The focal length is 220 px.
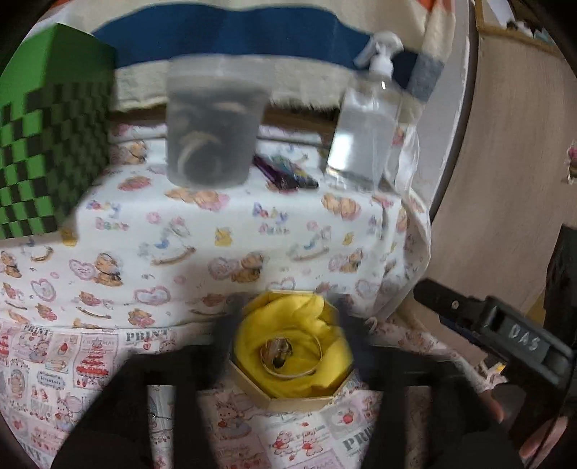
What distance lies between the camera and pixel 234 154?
0.162 m

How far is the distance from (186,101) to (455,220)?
0.338 metres

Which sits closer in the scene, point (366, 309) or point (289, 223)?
point (289, 223)

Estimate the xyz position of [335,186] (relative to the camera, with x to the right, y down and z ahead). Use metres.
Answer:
(0.053, -0.060, 0.233)

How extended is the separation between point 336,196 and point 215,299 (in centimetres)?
15.7

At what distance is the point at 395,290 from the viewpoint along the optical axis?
0.341 meters

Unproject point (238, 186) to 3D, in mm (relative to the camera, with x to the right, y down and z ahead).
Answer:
(-41, -46, 181)

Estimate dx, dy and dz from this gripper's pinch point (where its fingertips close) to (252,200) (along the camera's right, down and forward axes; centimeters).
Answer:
(-2.7, -6.6, 3.9)

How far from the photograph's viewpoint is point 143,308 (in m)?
0.178

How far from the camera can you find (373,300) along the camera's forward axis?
0.285 m

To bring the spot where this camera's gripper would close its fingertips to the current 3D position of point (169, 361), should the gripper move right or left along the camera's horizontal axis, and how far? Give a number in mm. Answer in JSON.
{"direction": "left", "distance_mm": 45}

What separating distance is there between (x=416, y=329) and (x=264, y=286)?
0.884 ft

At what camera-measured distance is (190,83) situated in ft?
0.373

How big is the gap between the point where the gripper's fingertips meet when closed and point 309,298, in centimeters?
10.2

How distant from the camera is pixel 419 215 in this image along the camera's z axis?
25.7 cm

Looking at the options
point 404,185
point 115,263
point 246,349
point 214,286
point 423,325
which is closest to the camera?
point 115,263

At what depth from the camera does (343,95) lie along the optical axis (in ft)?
0.701

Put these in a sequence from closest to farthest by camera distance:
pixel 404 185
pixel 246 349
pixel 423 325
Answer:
pixel 246 349
pixel 404 185
pixel 423 325

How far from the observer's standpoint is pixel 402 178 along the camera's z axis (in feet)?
0.807

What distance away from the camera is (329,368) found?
0.535 feet

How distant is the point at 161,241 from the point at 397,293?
35.3 cm

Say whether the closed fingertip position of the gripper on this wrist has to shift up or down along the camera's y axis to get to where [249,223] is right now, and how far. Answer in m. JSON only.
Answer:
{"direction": "up", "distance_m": 0.049}

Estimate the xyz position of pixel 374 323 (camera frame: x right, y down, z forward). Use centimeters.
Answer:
(11.9, 11.3, 27.2)

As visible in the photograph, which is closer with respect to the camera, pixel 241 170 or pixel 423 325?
pixel 241 170

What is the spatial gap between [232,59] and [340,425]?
1.009ft

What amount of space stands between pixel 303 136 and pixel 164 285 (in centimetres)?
24.4

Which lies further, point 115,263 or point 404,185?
point 404,185
